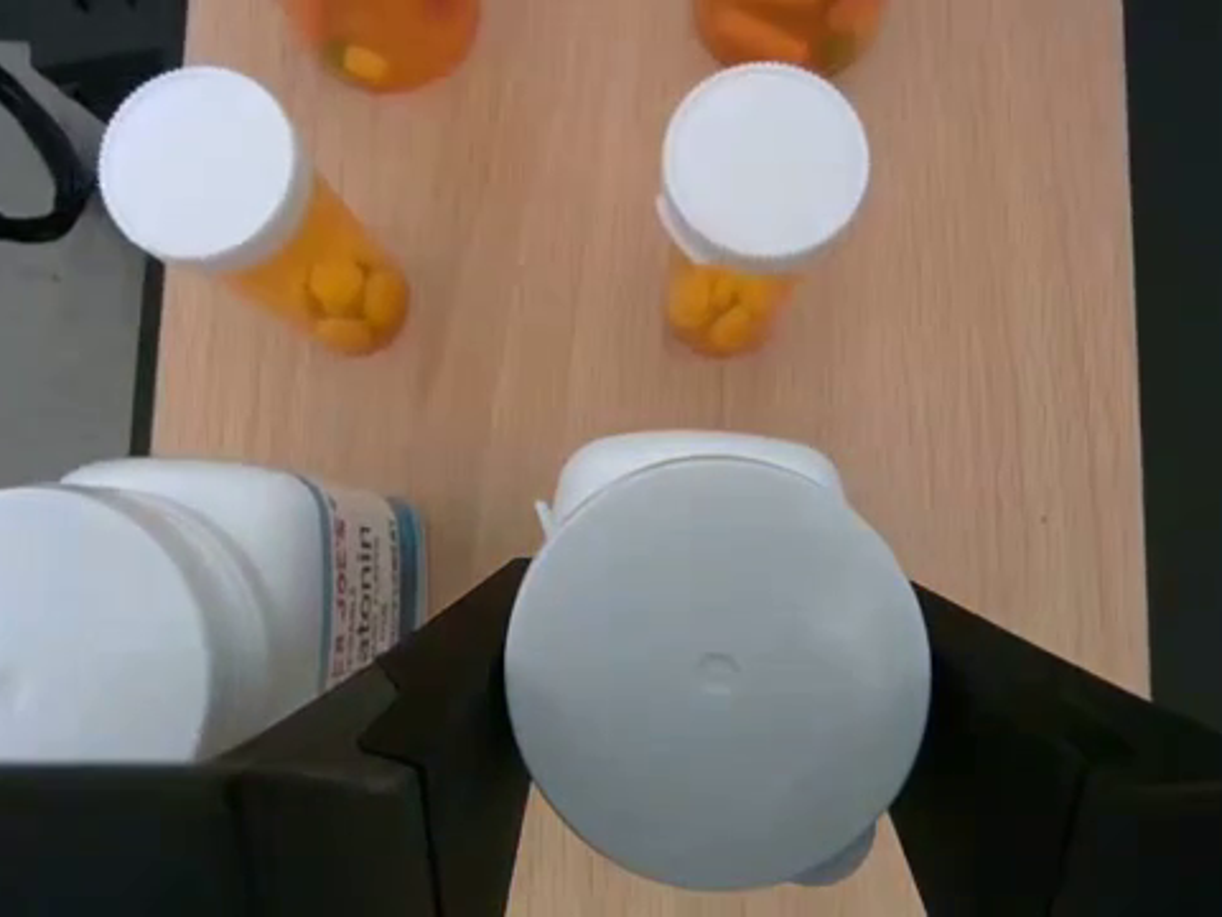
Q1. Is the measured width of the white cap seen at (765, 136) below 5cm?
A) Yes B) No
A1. A

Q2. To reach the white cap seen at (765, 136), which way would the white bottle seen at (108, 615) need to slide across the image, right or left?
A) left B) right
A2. B

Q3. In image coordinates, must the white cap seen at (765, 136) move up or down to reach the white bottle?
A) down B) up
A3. A

